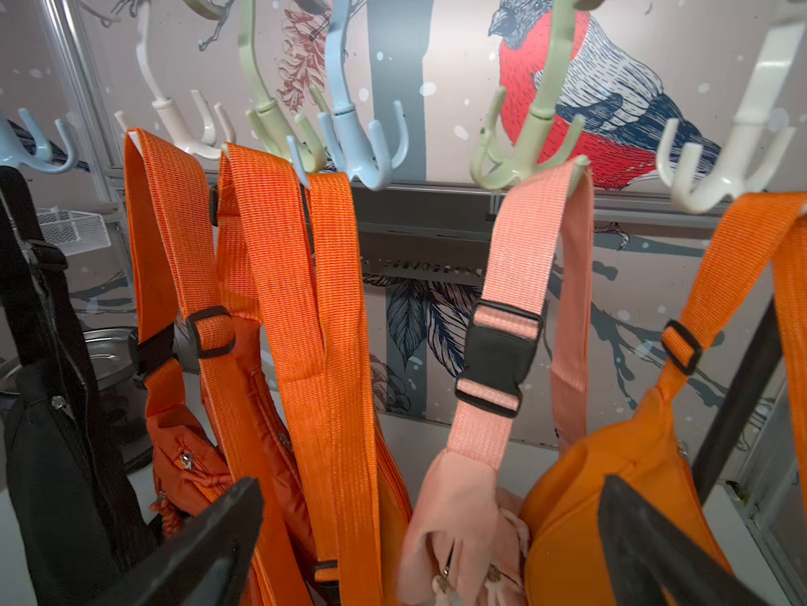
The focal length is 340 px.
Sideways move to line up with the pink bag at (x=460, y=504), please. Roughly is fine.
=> The arm's lateral step to align the jaws with the pink bag at (x=460, y=504) is 2 cm right.
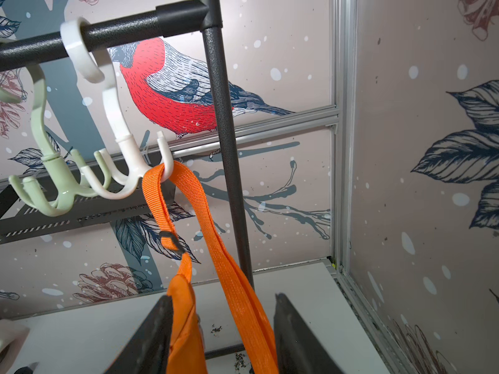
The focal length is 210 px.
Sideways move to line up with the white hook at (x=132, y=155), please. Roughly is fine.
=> The arm's lateral step to align the jaws with the white hook at (x=132, y=155) is 8 cm left.
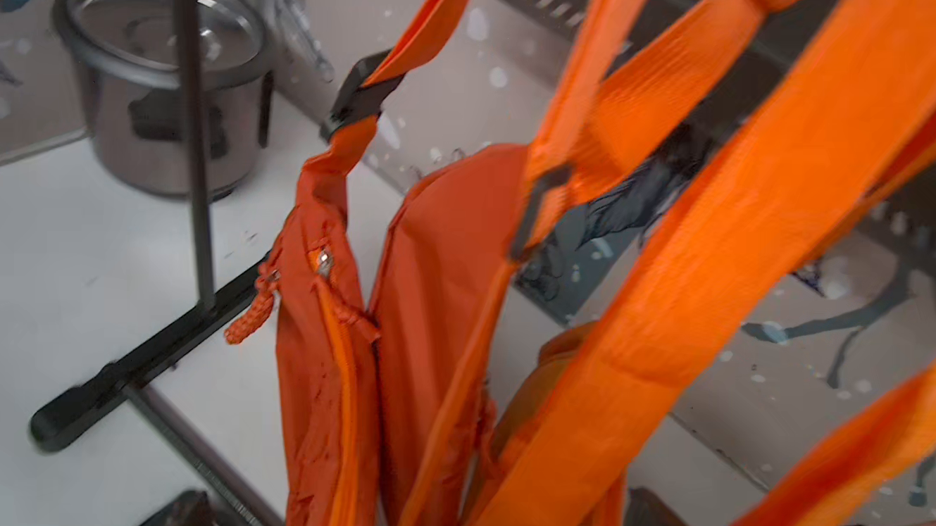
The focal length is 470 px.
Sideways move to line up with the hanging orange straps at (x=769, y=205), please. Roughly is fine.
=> The arm's lateral step to align the jaws with the hanging orange straps at (x=769, y=205) is 9 cm right.
